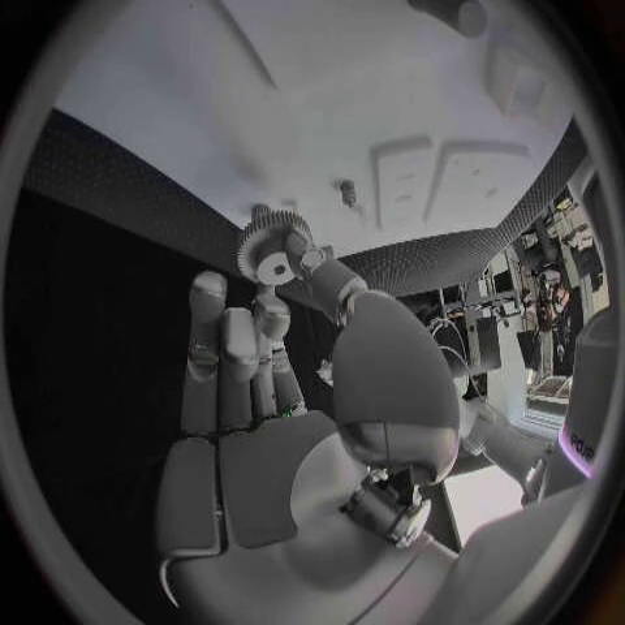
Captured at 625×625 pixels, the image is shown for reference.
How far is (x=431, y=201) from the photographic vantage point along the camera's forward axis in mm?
159

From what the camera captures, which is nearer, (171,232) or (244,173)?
(244,173)

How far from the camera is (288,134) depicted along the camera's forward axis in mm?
103

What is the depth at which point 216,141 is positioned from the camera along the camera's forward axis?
3.77 inches

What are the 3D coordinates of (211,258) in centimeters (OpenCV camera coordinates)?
(-16.0, -7.2, 26.2)

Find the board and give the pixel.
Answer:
(391, 91)

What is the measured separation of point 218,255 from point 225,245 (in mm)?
35

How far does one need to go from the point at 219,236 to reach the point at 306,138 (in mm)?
159

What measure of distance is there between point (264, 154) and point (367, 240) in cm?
18.9

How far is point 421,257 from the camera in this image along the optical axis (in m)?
0.319

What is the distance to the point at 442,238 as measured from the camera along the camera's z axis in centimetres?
24.5

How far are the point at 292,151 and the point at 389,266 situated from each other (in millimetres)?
314

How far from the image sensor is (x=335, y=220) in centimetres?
20.8

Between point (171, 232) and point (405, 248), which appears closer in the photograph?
point (171, 232)

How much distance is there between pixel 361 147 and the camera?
0.373 feet

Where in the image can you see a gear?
(274, 254)

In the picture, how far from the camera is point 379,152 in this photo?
0.374 feet

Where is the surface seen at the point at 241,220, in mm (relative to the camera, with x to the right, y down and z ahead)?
(-78, -86, 188)
